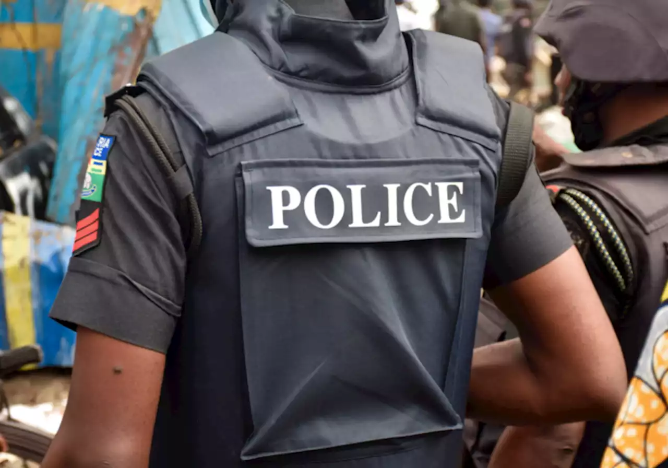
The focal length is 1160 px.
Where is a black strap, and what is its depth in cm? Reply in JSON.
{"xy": [162, 155], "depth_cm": 124.0}
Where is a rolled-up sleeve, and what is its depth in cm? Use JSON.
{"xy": [129, 253], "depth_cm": 124.9}
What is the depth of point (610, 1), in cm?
181.7
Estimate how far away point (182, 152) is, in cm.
125.7
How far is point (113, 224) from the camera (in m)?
1.250
